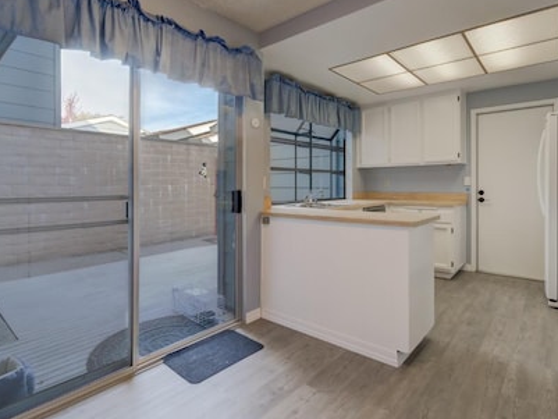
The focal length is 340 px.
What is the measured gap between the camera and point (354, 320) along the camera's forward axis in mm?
2331

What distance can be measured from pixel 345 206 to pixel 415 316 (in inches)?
69.1

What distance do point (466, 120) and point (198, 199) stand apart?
3572 millimetres

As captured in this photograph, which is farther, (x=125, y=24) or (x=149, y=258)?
(x=149, y=258)

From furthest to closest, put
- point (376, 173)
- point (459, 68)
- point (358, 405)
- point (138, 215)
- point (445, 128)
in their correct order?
point (376, 173) > point (445, 128) > point (459, 68) > point (138, 215) > point (358, 405)

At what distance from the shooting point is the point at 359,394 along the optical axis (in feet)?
6.06

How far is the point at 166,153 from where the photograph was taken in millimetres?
2312

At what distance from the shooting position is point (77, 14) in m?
1.74

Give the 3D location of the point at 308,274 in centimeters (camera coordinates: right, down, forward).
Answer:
(23, 50, 259)

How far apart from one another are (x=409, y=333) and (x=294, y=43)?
7.72 feet

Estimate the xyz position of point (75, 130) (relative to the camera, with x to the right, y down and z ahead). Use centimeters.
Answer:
(-113, -44, 189)

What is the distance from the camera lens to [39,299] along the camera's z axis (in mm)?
1836

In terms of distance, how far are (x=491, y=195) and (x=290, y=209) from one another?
2900mm

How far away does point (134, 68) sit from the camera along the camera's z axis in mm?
2089

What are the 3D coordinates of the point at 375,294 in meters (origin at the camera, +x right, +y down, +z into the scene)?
(0.64, 0.56, 2.22)

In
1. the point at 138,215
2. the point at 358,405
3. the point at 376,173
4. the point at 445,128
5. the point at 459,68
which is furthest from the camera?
the point at 376,173

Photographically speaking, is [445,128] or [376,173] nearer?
[445,128]

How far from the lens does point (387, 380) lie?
6.49 ft

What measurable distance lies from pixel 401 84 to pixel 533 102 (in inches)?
59.3

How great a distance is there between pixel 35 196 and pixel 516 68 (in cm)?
422

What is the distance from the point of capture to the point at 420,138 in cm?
430

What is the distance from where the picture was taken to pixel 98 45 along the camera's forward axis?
1797mm

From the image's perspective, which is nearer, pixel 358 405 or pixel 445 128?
pixel 358 405
